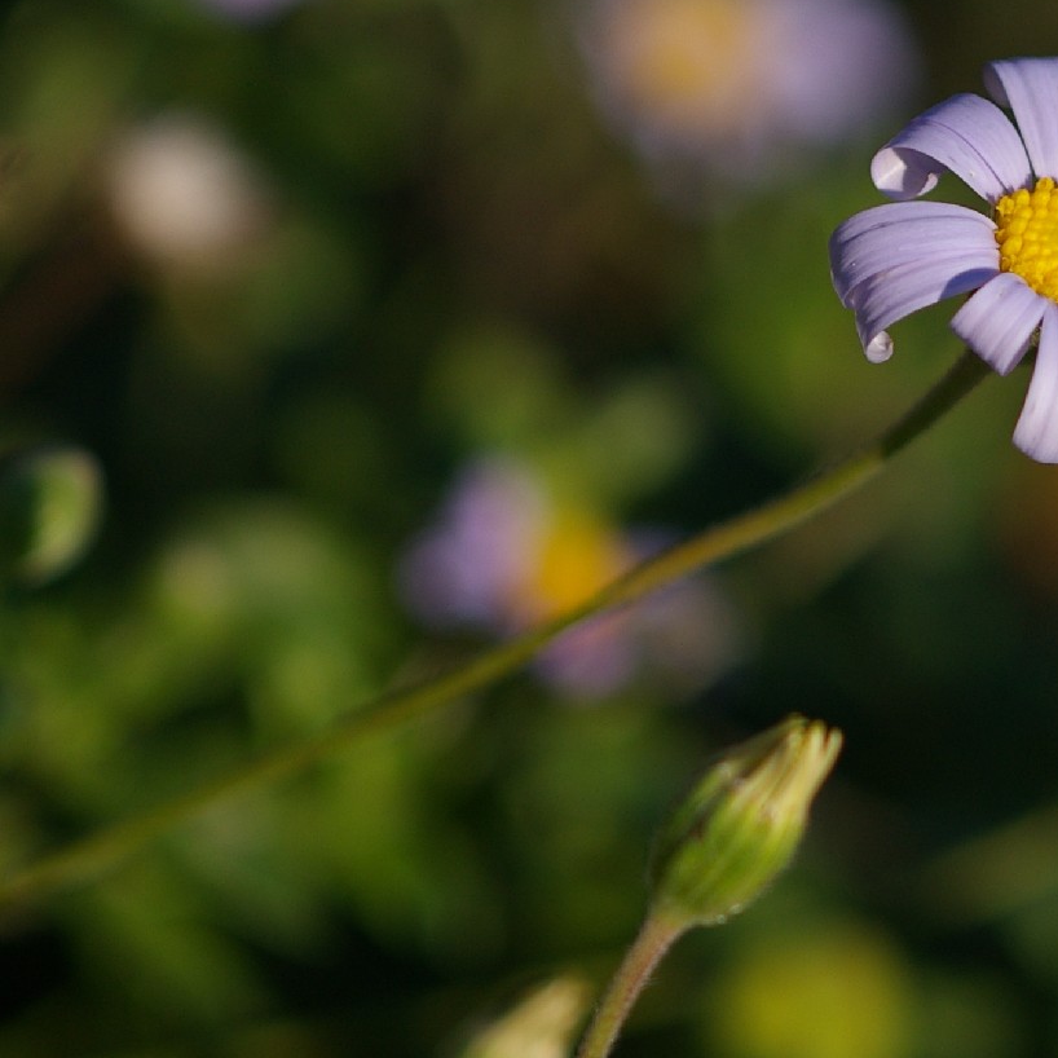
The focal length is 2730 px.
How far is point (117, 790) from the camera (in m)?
0.21
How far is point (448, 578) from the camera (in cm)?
22.5
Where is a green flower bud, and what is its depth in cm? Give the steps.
Location: (741, 823)
Edges: (665, 917), (820, 723)
Size in the image = sqrt((820 - 665)^2 + (917 - 723)^2) = 248 px
True size ≈ 1.4 cm
Distance from the camera = focal length * true size / size in the image = 2730 * 1.4 / 248 = 15.4 cm
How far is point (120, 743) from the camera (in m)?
0.21
